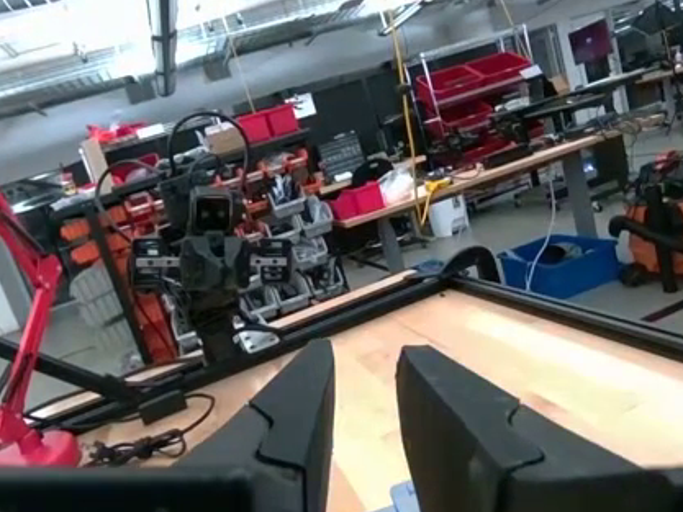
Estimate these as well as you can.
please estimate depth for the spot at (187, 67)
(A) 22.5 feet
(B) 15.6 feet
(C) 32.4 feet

B

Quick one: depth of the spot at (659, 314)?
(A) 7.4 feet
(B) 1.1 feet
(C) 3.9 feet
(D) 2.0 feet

A

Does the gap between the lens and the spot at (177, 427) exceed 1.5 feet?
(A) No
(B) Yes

B

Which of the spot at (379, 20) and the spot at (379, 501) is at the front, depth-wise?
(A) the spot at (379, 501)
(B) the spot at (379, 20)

A

